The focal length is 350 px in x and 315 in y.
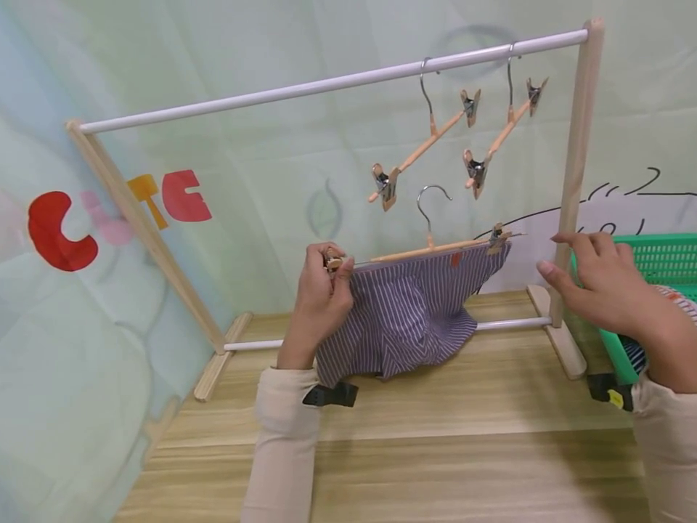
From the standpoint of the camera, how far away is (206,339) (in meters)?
0.651

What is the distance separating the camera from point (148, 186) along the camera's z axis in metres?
0.586

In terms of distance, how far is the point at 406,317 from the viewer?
0.474 metres

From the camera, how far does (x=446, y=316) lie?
0.565 meters

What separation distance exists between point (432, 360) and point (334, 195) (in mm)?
331

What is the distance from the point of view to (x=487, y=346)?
566 mm

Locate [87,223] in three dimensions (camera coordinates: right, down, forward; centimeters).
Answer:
(-32.9, -5.4, 47.5)

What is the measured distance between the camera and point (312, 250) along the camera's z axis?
407mm

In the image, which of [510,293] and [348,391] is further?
[510,293]

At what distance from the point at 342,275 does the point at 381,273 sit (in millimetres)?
64

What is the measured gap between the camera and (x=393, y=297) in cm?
46.5

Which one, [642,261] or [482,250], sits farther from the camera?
[642,261]

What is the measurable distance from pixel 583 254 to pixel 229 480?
0.513 metres

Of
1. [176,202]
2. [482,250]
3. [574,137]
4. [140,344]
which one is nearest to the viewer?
[574,137]

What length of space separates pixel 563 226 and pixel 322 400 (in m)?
0.388

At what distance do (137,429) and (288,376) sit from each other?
0.915 ft

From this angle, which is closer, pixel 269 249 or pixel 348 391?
pixel 348 391

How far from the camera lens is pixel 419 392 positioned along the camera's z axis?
1.706 feet

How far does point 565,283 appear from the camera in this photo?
34.6 cm

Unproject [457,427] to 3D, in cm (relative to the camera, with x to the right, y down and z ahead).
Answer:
(14.5, 24.6, 46.5)

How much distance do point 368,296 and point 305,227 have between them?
0.229 metres

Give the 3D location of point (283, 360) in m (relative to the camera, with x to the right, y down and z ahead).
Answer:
(-0.070, 0.119, 0.393)

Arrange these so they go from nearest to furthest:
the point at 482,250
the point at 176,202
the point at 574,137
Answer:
the point at 574,137 → the point at 482,250 → the point at 176,202
